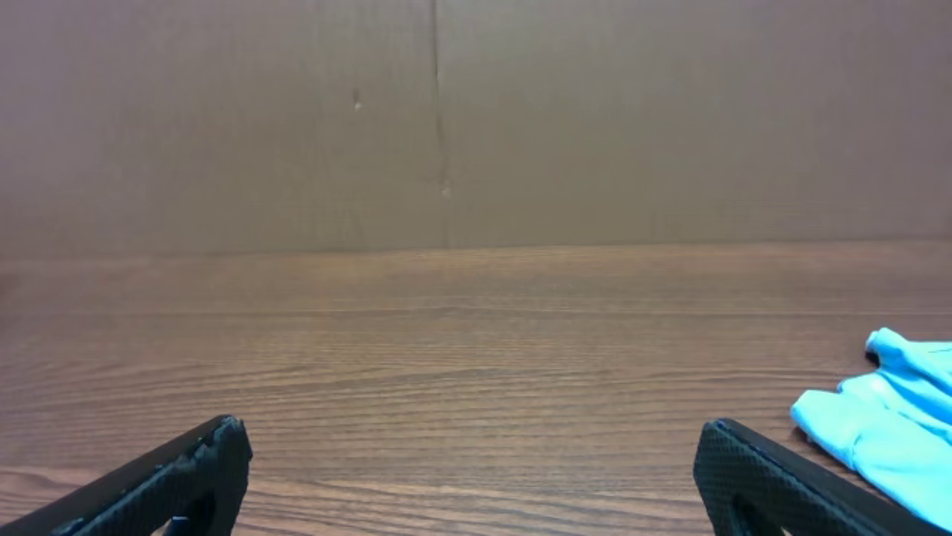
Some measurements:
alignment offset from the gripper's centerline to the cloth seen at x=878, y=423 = Right by 10.4 in; down by 6.0 in.
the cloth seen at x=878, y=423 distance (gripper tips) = 13.8 in.
